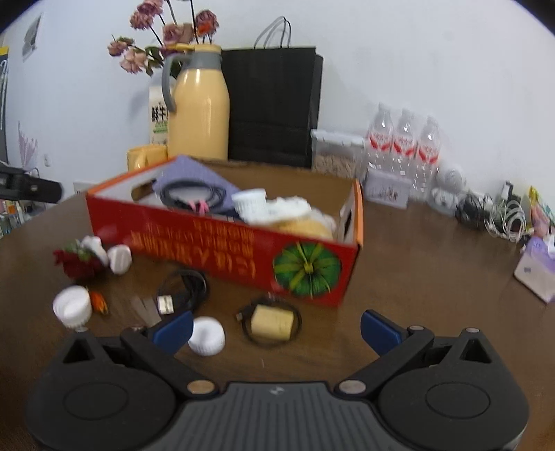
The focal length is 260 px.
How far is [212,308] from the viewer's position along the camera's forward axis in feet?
0.73

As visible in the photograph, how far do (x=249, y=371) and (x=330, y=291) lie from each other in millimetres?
101

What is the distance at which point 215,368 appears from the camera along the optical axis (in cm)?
17.2

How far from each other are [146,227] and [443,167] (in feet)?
2.10

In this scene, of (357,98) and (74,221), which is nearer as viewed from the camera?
(74,221)

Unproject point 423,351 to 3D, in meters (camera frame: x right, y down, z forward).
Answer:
(0.050, 0.035, 0.074)

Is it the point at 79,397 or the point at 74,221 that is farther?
the point at 74,221

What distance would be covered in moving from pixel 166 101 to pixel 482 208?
76.8cm

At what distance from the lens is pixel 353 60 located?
0.51m

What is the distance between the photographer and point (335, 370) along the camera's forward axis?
179mm

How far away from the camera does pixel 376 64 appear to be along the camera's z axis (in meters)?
0.49

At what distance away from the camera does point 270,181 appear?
1.408 feet

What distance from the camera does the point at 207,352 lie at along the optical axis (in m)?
0.18

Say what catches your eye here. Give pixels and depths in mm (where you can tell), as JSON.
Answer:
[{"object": "coiled black cable", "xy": [187, 288]}, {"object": "red cardboard box", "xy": [222, 243], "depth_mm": 231}, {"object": "tabletop", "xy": [434, 271], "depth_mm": 315}, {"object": "white round cap", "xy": [207, 335], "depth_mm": 185}, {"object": "white cup", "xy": [73, 307], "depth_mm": 175}, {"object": "yellow thermos jug", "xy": [199, 115], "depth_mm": 456}]

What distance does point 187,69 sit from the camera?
416mm

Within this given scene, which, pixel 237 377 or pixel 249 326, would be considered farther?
pixel 249 326

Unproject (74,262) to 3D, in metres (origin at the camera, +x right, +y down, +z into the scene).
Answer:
(-0.210, 0.013, 0.204)

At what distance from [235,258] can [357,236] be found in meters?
0.11
